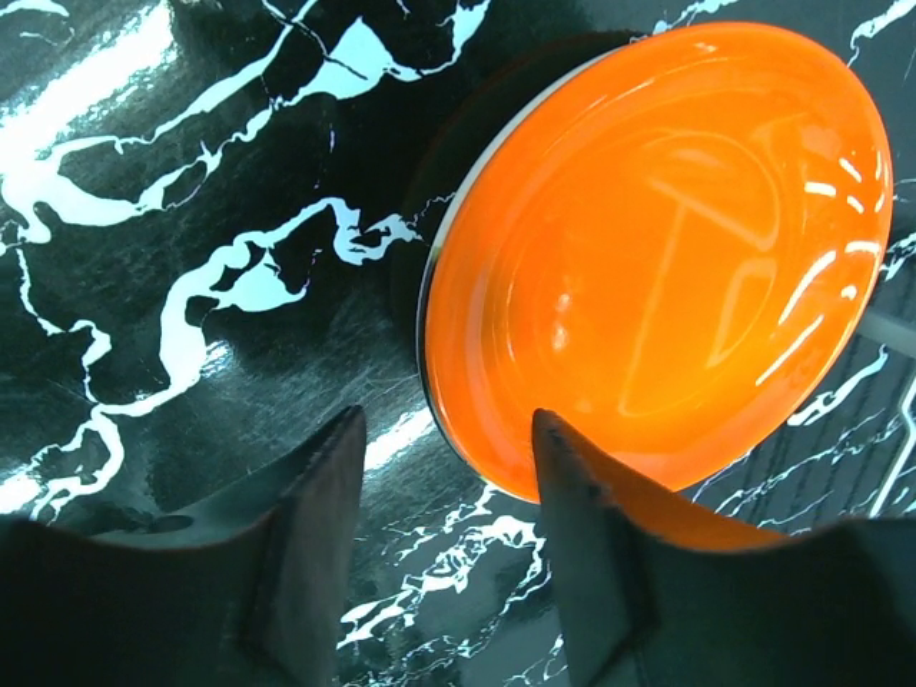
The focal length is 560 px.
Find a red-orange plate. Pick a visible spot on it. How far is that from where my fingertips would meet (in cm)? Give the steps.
Where the fingertips would meet: pixel (452, 421), depth ≈ 14.9 cm
Red-orange plate: pixel (656, 256), depth ≈ 16.5 cm
Forward = object depth - fingertip depth = 16.5 - 14.9 = 1.6 cm
Right of the fingertips ≈ 6.0 cm
Down from the fingertips ≈ -4.7 cm
Total distance = √(forward² + right² + down²) = √(1.6² + 6.0² + (-4.7)²) = 7.8 cm
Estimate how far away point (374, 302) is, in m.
0.162
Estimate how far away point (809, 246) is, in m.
0.172
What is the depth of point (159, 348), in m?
0.149
